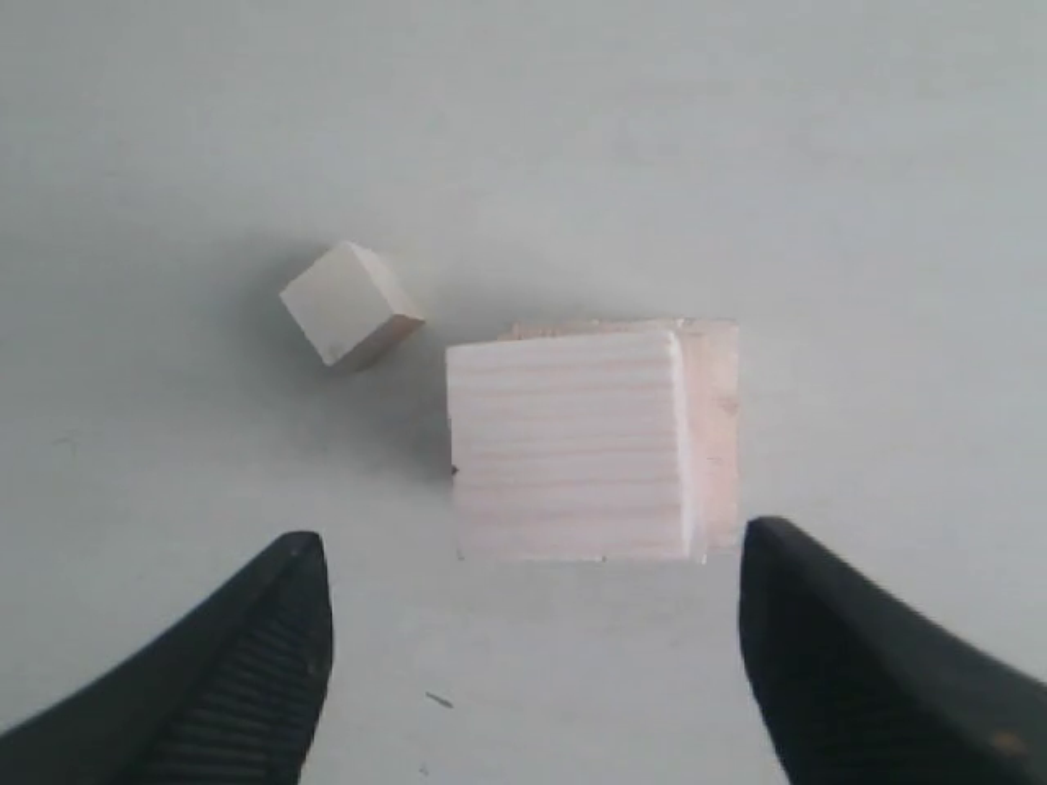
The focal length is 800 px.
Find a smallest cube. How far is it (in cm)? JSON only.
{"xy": [352, 303], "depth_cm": 35.0}
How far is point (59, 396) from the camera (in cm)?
42.5
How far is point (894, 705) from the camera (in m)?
0.073
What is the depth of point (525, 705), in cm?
36.3
